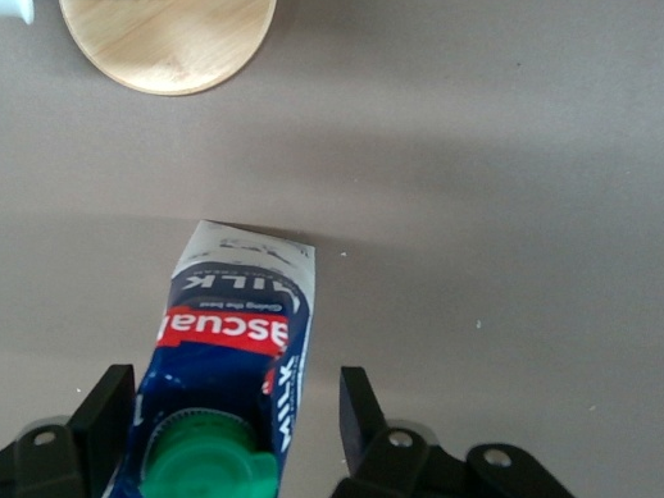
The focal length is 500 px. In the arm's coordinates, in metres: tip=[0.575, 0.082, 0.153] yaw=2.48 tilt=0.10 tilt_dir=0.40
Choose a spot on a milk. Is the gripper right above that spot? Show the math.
Milk: at (231, 342)
Spot straight below the gripper: (235, 406)
Offset right in the picture ≈ 0.001 m
Offset up in the picture ≈ 0.028 m
Picture right, in the arm's axes = (cos(yaw), sin(yaw)) = (cos(2.48), sin(2.48)) = (-0.789, 0.614)
Picture up, in the arm's axes = (-sin(yaw), cos(yaw)) = (-0.614, -0.789)
Move = offset right * picture right + offset up * picture up = 0.001 * (-0.789, 0.614) + 0.028 * (-0.614, -0.789) = (-0.018, -0.021) m
Target = tip + move = (0.575, 0.082) + (-0.018, -0.021) = (0.557, 0.061) m
Length of the move = sqrt((-0.018)^2 + (-0.021)^2) = 0.028 m
Lined up (within 0.02 m)? 0.028 >= 0.02, so no
